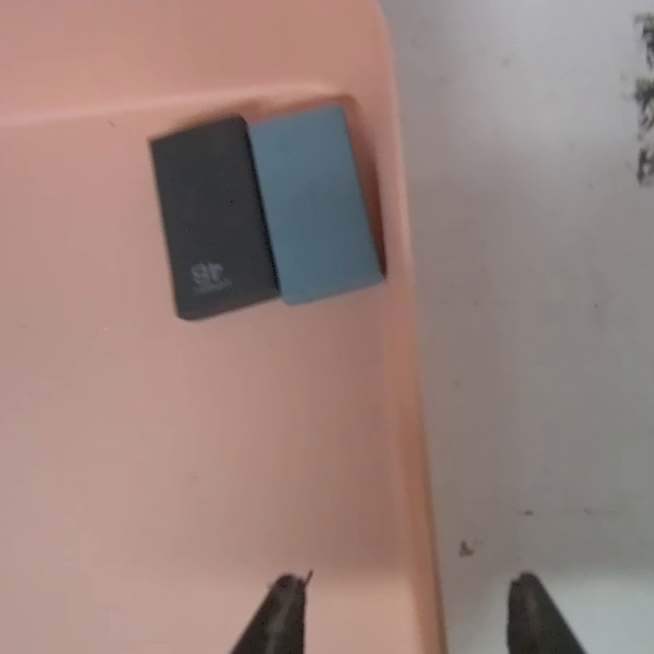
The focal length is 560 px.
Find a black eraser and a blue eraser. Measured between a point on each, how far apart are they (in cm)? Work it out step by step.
Black eraser: at (220, 253), depth ≈ 13.6 cm
Blue eraser: at (319, 232), depth ≈ 13.6 cm
Difference in the image plane ≈ 2.5 cm
Depth difference = 13.6 − 13.6 = 0.0 cm
Total distance = √(difference in the image plane² + depth difference²) = √(2.5² + 0.0²) = 2.5 cm
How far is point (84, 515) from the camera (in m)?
0.138
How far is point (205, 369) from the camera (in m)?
0.142
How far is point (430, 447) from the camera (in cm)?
13.9
